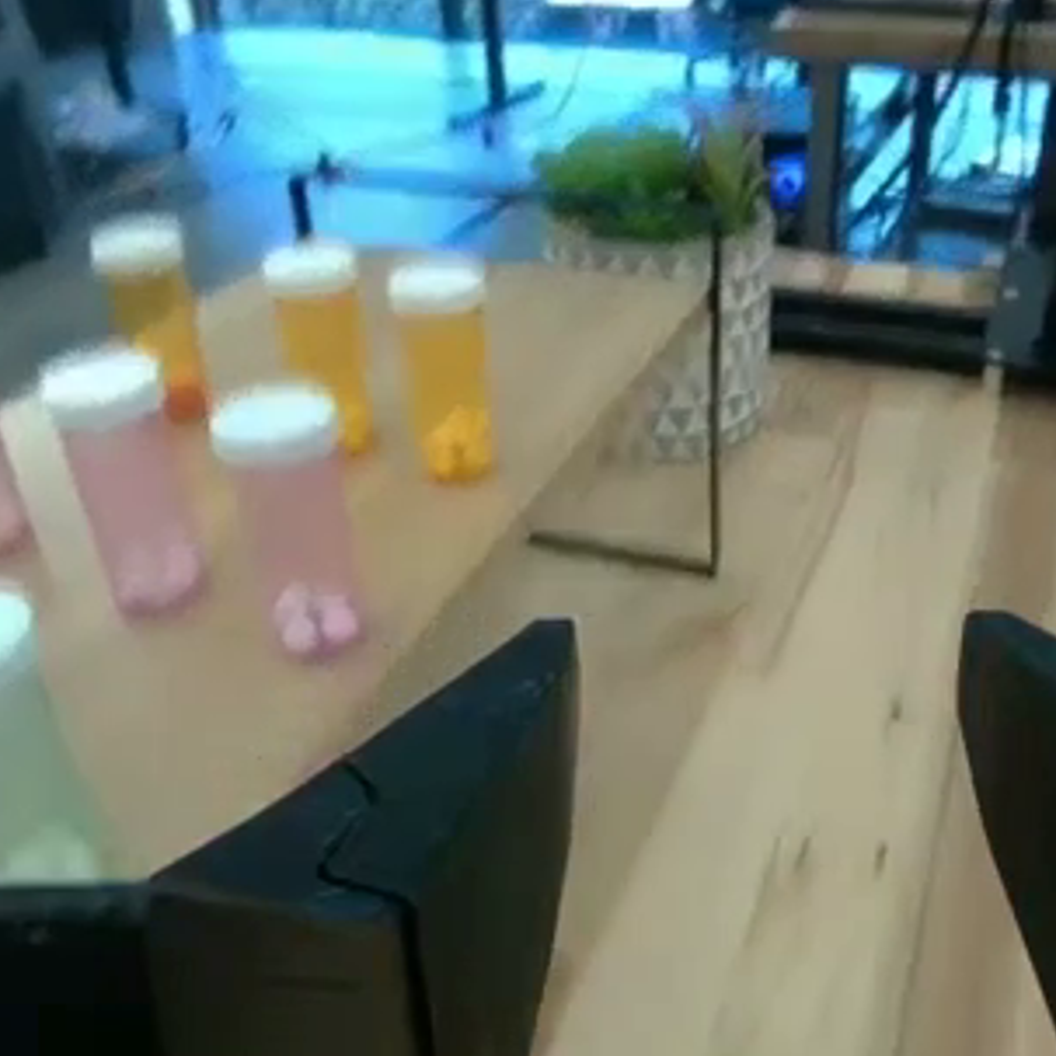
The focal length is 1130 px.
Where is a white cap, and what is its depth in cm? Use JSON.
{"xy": [277, 426], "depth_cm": 24.1}
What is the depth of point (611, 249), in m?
0.577
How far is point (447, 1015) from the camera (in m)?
0.067
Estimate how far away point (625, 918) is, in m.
0.377
